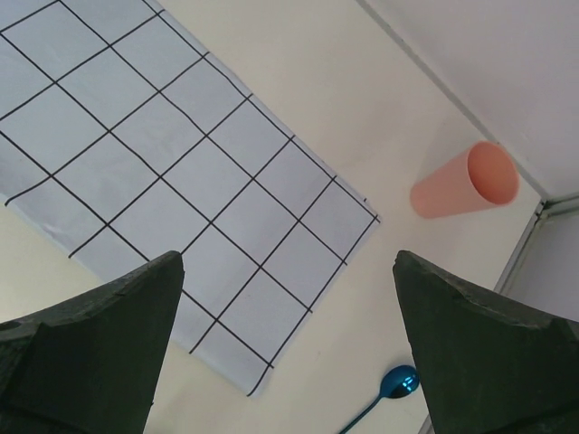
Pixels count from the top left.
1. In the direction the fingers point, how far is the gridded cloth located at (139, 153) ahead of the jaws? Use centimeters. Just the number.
25.0
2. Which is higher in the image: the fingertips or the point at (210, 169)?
the point at (210, 169)
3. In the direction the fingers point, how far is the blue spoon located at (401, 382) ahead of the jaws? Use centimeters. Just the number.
3.5
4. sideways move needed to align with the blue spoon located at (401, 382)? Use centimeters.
right 14.2
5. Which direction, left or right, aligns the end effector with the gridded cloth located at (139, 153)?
left
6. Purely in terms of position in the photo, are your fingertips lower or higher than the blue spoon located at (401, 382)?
higher
